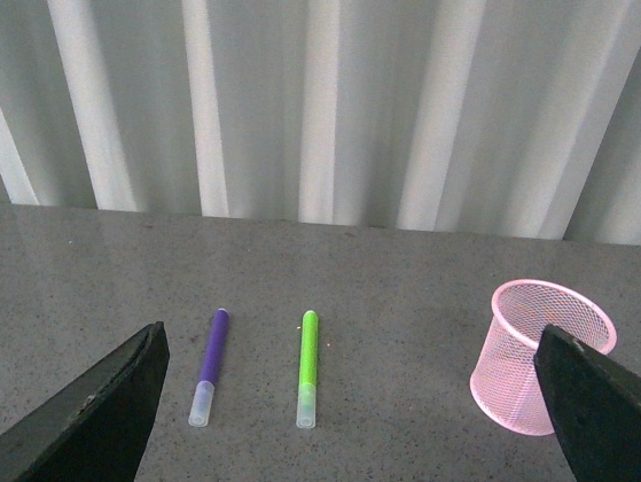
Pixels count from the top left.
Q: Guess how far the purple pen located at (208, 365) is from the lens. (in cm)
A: 41.7 centimetres
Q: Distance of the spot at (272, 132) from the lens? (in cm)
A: 64.1 centimetres
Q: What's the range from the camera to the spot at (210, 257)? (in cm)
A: 58.0 centimetres
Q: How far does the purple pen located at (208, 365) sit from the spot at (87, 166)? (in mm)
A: 413 millimetres
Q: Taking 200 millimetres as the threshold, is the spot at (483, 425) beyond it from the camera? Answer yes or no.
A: Yes
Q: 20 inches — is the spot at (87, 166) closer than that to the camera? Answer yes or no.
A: No
